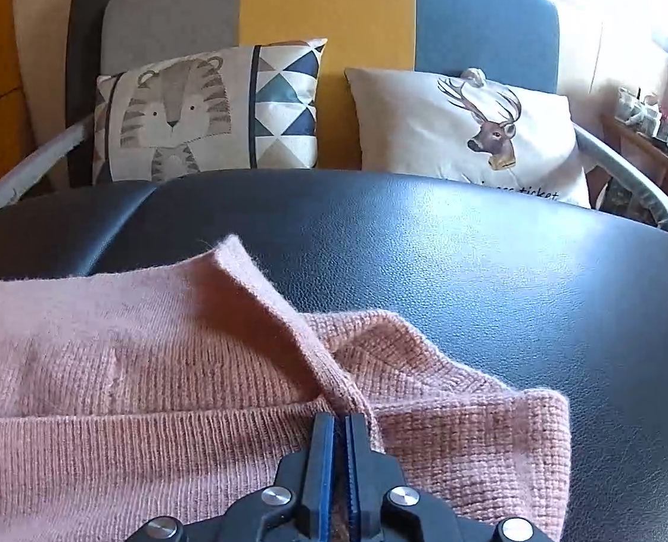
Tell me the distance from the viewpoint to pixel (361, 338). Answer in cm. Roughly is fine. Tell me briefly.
The camera is separated from pixel (361, 338) by 15 centimetres.
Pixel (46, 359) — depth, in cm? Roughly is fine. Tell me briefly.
Seen from the camera, pixel (46, 359) lies at a depth of 12 centimetres.
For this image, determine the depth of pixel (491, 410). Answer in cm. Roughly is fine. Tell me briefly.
The camera sees pixel (491, 410) at a depth of 11 centimetres.
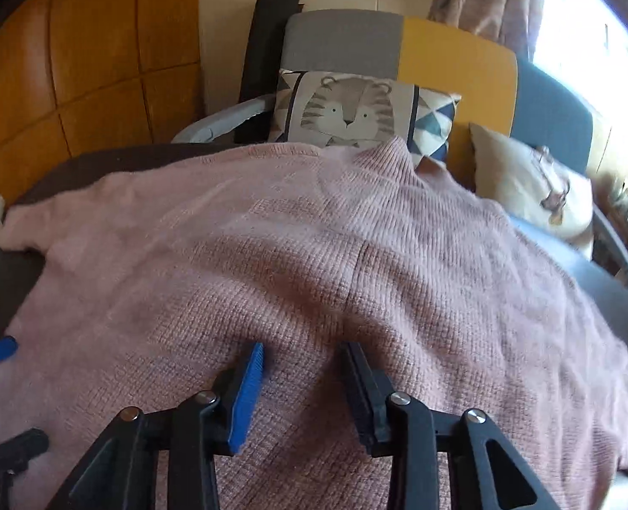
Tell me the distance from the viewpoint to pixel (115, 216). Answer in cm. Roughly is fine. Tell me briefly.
The camera is separated from pixel (115, 216) by 20 centimetres.
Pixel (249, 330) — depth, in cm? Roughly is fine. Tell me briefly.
Seen from the camera, pixel (249, 330) lies at a depth of 12 centimetres.
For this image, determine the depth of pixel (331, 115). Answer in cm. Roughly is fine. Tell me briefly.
The camera sees pixel (331, 115) at a depth of 62 centimetres.
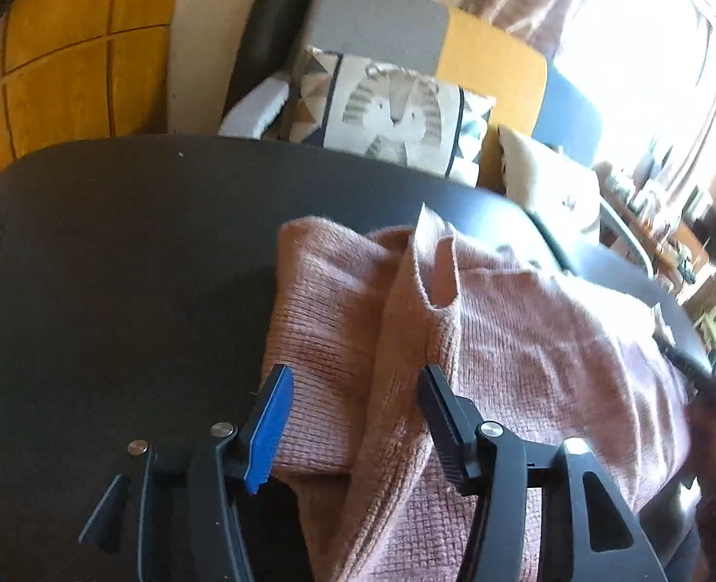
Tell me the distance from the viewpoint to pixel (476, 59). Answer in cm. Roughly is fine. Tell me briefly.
The camera is separated from pixel (476, 59) by 63 centimetres.
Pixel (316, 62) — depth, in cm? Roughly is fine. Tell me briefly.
Seen from the camera, pixel (316, 62) lies at a depth of 57 centimetres.
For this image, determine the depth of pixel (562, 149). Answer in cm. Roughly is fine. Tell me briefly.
The camera sees pixel (562, 149) at a depth of 81 centimetres.
